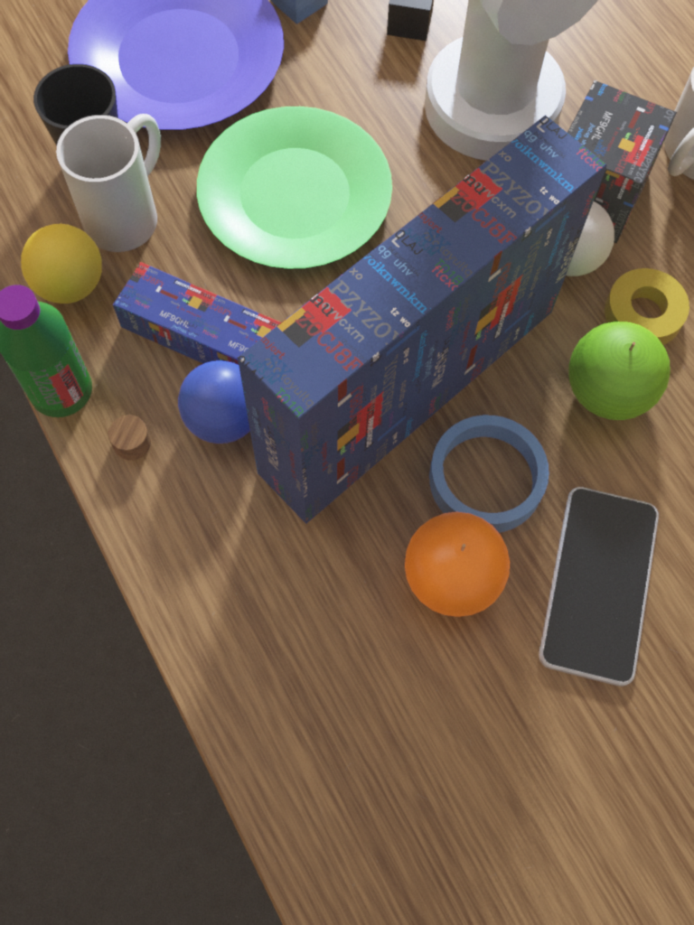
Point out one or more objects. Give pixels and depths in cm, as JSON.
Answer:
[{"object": "box", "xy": [417, 318], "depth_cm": 69.8}, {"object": "bottle", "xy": [42, 353], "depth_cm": 79.9}]

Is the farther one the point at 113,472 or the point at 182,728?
the point at 182,728

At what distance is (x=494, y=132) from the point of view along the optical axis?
966 mm

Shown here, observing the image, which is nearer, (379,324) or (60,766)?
(379,324)

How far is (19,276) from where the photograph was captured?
0.943 meters

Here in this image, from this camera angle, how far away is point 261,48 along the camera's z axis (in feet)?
3.370

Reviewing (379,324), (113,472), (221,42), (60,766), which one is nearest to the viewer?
(379,324)

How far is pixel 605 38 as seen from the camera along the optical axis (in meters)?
1.054

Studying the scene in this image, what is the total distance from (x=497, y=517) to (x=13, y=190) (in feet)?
1.749

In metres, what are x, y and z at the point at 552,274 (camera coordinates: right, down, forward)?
(0.163, -0.150, 0.848)

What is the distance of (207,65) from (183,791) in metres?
0.912

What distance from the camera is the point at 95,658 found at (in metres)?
1.485

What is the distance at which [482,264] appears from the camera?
0.714 meters

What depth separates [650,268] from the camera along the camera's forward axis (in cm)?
93.2

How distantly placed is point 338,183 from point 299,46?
0.169m

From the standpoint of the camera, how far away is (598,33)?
105.6 cm

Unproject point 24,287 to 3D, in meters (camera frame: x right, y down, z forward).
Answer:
(-0.234, -0.127, 0.776)

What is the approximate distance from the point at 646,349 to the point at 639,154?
177mm
